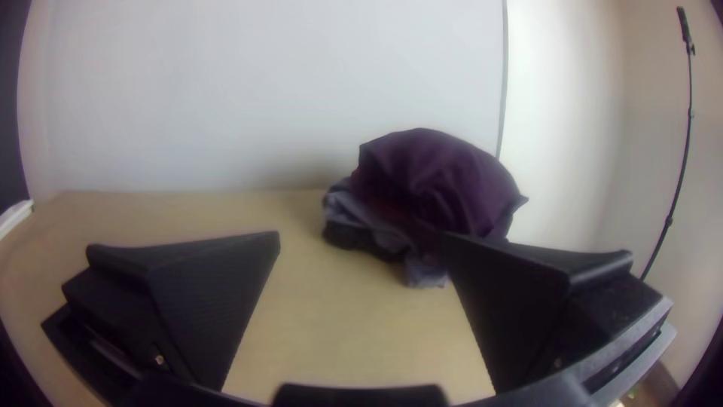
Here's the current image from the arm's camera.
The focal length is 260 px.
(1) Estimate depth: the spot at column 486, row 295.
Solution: 0.068 m.
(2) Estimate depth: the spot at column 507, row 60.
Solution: 0.660 m.
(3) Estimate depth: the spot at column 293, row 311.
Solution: 0.242 m.
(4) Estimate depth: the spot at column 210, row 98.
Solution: 0.577 m.
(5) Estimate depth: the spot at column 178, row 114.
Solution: 0.571 m.
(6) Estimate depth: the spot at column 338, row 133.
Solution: 0.664 m.
